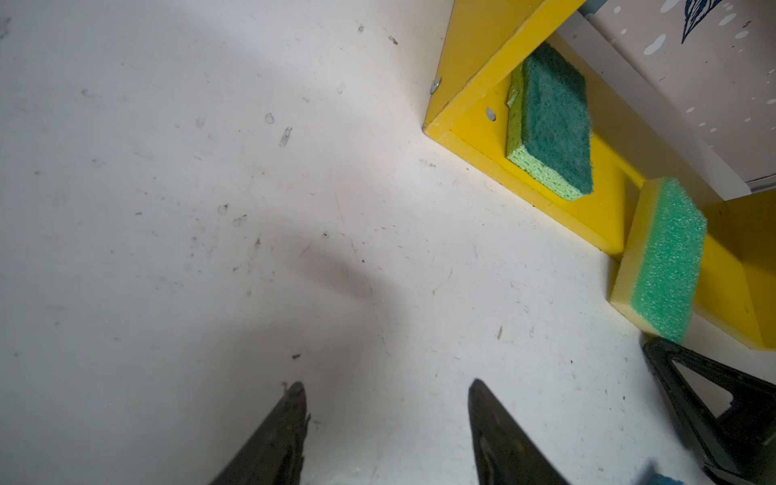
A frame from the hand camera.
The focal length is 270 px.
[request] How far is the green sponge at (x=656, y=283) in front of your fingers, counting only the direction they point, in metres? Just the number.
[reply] 0.114
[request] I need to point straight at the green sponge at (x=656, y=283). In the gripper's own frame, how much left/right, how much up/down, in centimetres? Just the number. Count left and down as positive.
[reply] -21.4, 4.1
